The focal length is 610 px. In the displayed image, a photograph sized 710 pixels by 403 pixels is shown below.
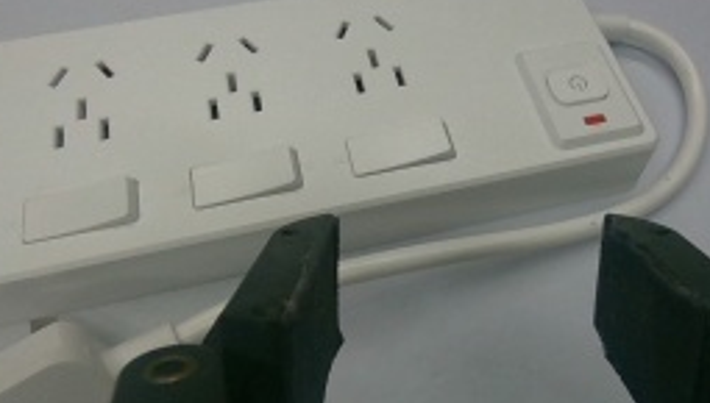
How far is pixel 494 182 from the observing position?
170 millimetres

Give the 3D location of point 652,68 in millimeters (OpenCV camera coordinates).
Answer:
(111, -50, 217)

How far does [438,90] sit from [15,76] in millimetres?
129

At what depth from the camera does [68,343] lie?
0.14 m

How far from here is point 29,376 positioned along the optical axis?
13.5 centimetres

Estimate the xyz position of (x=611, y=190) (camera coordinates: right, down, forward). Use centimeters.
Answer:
(8.2, -0.4, 18.6)

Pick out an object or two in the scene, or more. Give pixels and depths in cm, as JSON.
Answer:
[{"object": "power button", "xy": [577, 81], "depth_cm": 18.0}]

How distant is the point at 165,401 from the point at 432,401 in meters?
0.11

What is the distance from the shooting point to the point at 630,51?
0.726 ft

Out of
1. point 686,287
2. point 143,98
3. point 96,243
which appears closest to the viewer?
point 686,287

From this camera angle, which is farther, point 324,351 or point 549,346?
point 549,346

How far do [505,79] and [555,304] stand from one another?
70 mm

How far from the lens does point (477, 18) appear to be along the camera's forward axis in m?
0.20

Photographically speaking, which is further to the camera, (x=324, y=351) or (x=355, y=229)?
(x=355, y=229)

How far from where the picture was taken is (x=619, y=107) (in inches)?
6.89

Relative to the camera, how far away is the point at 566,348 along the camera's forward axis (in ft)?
0.54

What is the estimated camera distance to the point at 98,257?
6.40 inches

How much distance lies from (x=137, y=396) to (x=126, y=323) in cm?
12.0
